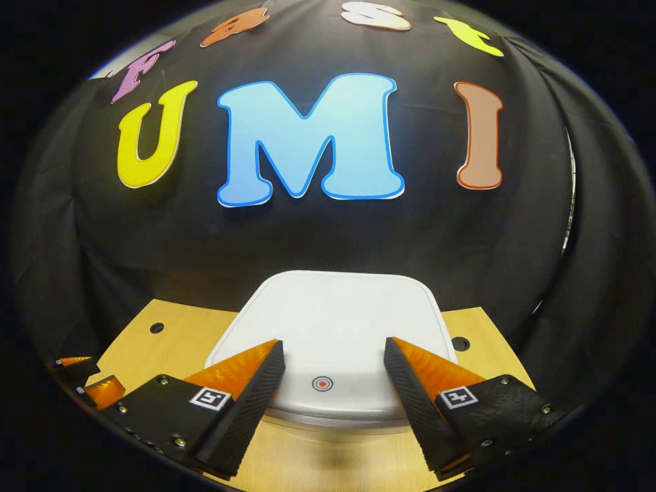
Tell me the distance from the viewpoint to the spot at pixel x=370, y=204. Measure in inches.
16.6 in.
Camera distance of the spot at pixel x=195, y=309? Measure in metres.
0.619 m.
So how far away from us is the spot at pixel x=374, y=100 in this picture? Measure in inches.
12.8 in.
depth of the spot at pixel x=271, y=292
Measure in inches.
10.4 in.
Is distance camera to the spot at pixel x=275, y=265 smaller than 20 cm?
No.
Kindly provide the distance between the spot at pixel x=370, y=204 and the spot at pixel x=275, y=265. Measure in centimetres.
26.4 cm.
